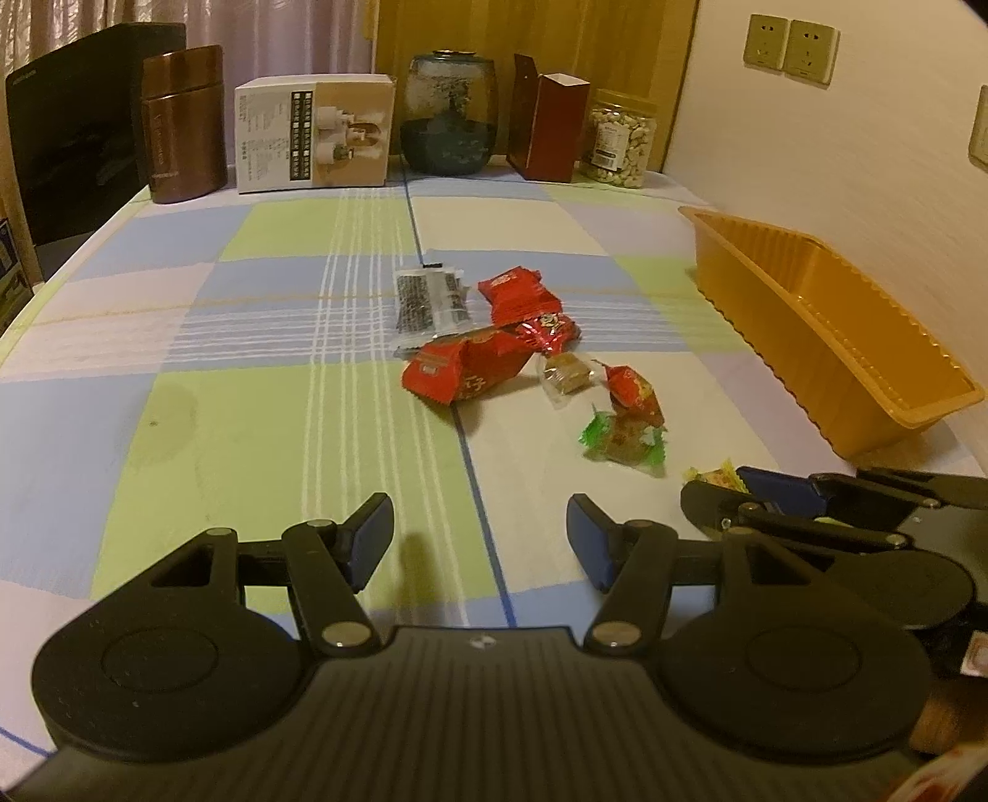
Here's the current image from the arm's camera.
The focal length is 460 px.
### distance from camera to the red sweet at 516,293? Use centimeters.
about 29.5cm

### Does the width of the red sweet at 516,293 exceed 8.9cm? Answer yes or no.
no

